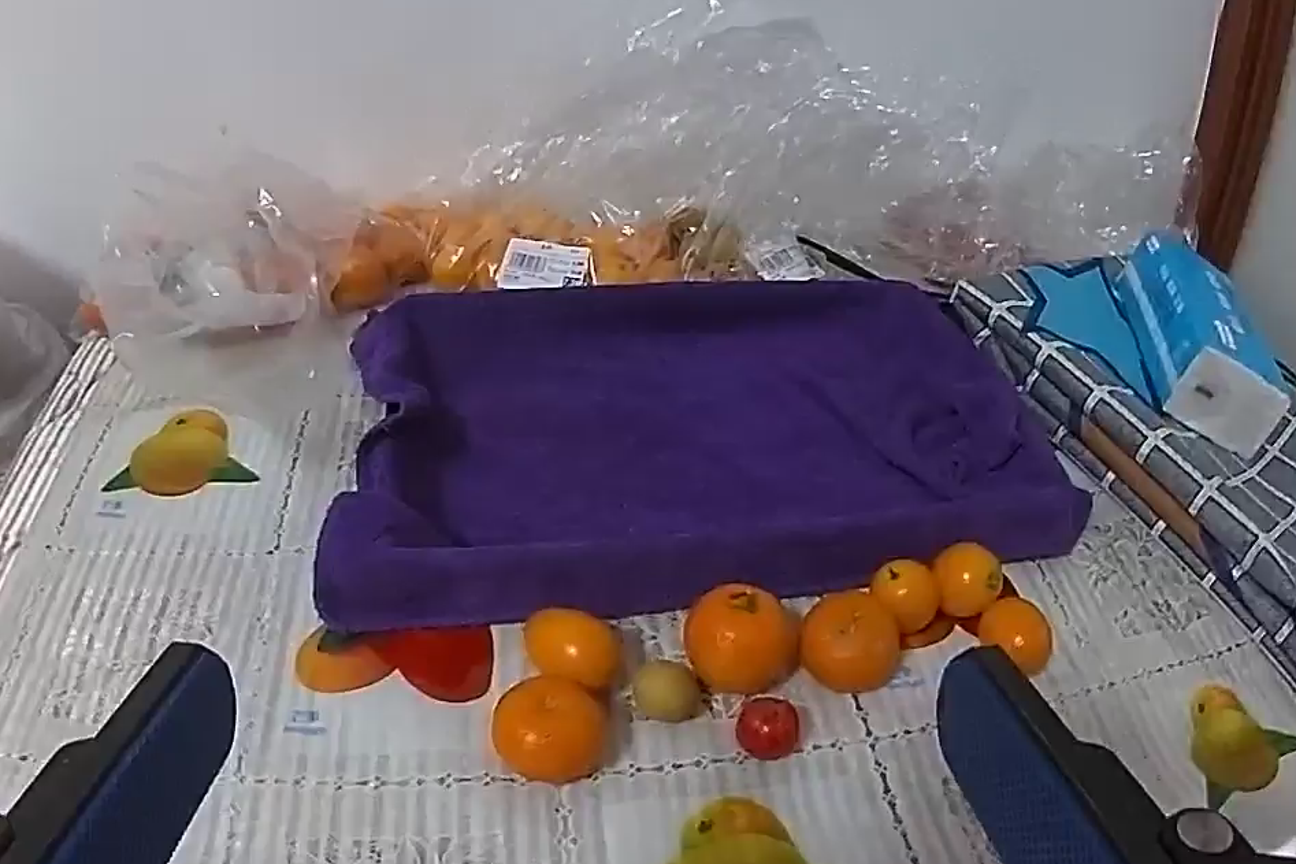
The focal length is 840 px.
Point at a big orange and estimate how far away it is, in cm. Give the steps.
Pixel: (742, 644)
Endpoints: (684, 638), (795, 638)
Span in the image = 795 - 684 = 111 px
Actual span ≈ 4.3 cm
Depth = focal length × actual span / span in the image = 840 × 4.3 / 111 = 32.5 cm
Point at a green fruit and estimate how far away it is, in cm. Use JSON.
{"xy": [667, 693], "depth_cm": 30.2}
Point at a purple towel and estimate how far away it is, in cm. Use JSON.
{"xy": [613, 452], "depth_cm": 43.0}
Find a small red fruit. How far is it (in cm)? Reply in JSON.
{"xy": [765, 725], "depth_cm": 29.0}
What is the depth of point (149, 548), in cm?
36.8
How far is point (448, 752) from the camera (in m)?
0.296
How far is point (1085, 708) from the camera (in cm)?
30.8
